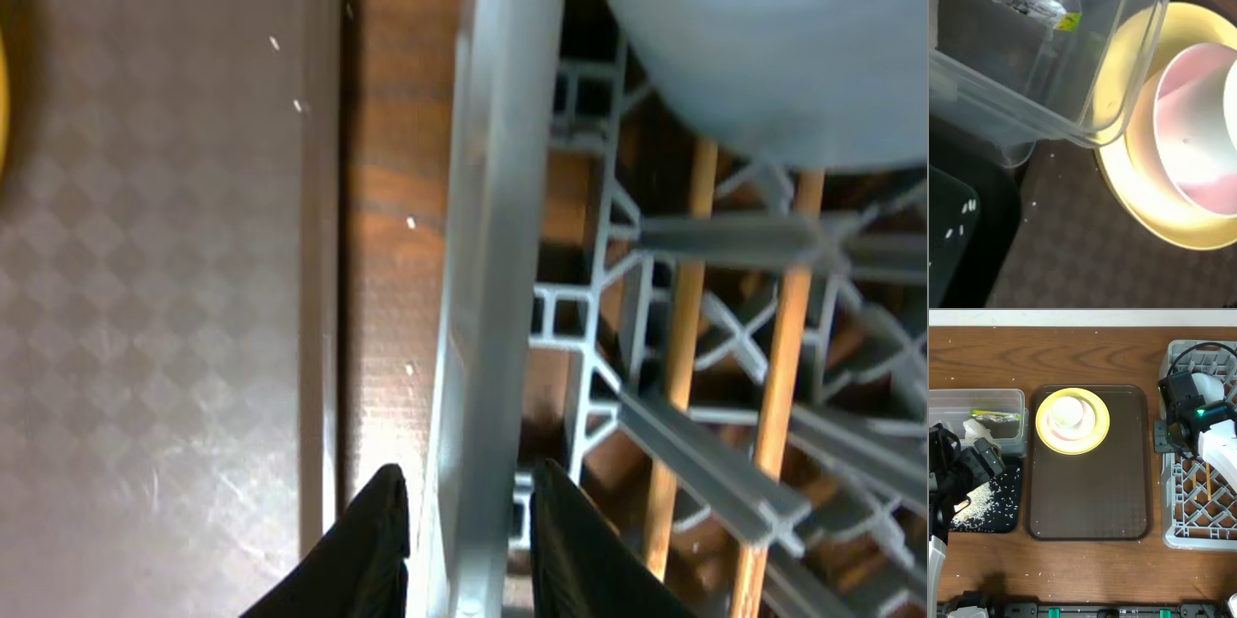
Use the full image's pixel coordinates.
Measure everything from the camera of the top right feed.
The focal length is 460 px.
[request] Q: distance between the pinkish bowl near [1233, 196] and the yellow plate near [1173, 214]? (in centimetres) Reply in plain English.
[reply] That's roughly 4.2cm.
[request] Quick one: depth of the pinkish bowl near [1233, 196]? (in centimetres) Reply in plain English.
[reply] 33.2cm.
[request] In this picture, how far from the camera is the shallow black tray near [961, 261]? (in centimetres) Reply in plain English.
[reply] About 27.2cm from the camera.
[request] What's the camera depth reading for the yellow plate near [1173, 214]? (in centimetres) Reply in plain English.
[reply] 34.8cm.
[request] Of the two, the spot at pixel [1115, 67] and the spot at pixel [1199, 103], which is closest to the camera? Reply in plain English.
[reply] The spot at pixel [1115, 67] is the nearer one.
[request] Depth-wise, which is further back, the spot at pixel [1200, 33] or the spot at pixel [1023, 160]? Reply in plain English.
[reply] The spot at pixel [1200, 33], it's more distant.
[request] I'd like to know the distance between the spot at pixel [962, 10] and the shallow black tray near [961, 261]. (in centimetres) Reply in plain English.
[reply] About 15.5cm, straight-line.
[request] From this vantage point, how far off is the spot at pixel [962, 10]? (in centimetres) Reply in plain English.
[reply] About 28.3cm.
